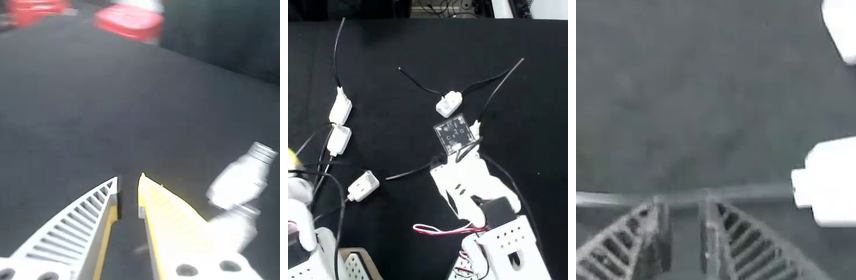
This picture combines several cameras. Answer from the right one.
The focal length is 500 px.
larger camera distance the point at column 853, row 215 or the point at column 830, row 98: the point at column 830, row 98
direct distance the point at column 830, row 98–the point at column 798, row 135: 0.02 meters
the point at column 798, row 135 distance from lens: 0.21 meters
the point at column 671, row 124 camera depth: 0.21 meters
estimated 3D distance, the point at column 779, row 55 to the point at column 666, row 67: 0.05 meters
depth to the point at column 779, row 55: 0.23 meters
